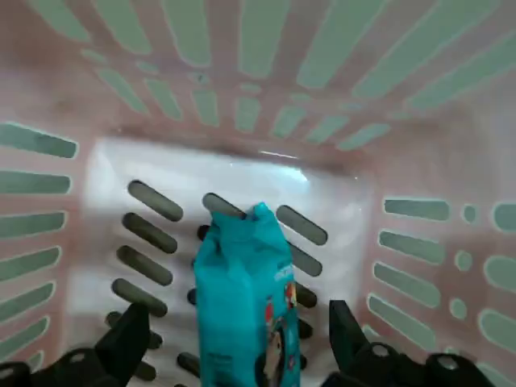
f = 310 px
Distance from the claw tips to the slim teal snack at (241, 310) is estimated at 0.03 metres.
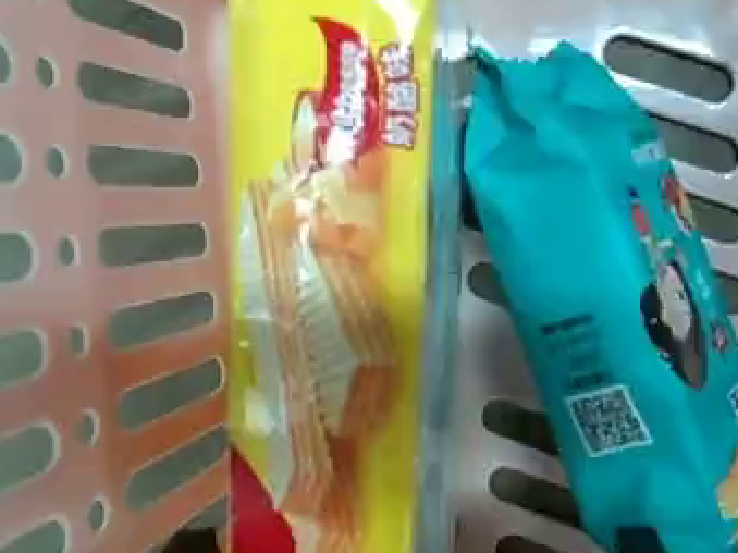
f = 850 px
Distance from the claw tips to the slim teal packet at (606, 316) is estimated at 0.06 metres.
